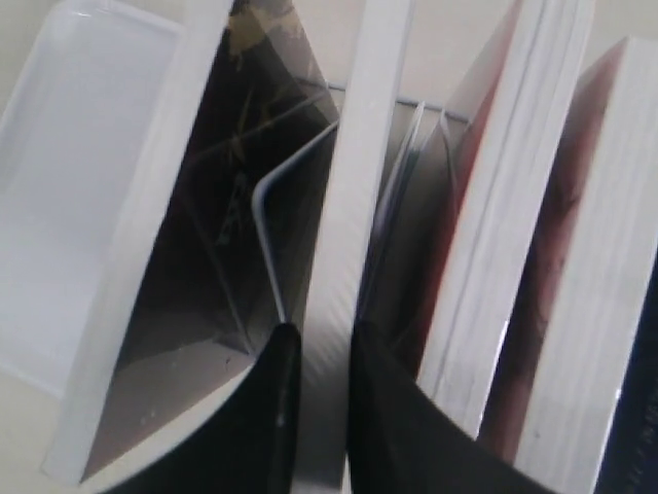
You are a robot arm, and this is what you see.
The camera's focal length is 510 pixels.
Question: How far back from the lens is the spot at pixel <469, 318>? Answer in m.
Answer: approx. 0.115 m

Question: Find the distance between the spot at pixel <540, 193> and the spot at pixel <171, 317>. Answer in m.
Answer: approx. 0.103 m

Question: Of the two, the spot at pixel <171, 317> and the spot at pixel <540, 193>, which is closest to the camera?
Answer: the spot at pixel <540, 193>

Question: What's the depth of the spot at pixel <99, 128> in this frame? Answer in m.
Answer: approx. 0.362 m

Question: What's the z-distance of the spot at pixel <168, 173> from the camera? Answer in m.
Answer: approx. 0.127 m

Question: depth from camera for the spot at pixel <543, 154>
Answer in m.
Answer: approx. 0.115 m

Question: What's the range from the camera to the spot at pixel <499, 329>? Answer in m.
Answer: approx. 0.114 m

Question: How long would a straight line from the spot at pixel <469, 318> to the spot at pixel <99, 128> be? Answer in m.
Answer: approx. 0.327 m

